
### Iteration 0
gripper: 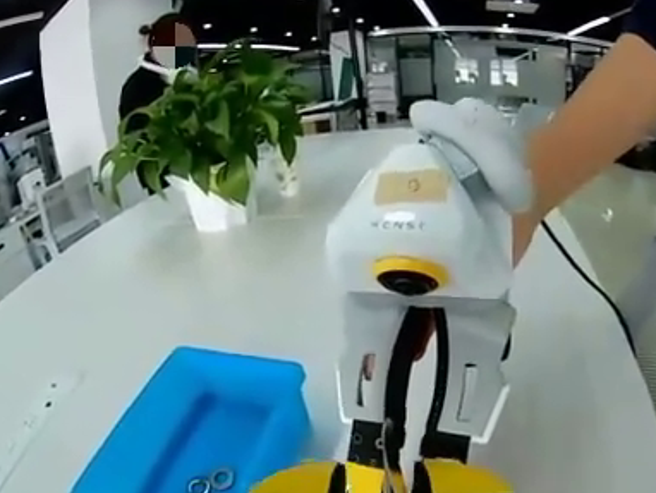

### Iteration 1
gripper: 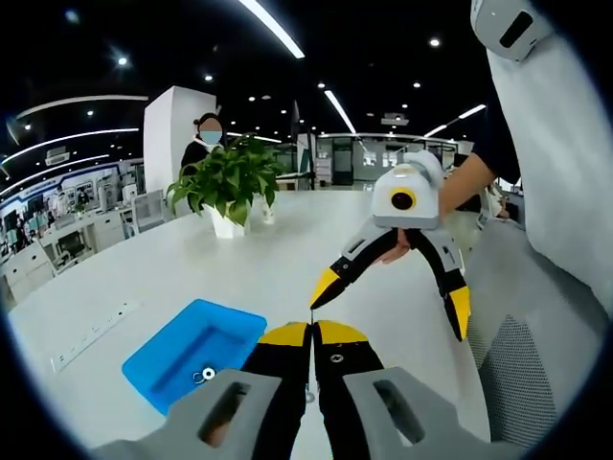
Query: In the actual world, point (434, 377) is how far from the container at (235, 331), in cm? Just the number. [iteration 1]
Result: 26.2
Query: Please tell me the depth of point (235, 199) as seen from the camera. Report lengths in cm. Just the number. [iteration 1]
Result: 55.2
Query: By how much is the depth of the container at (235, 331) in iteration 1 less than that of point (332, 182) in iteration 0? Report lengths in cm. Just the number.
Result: 61.8
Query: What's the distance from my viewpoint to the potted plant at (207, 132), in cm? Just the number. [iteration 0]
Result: 53.2
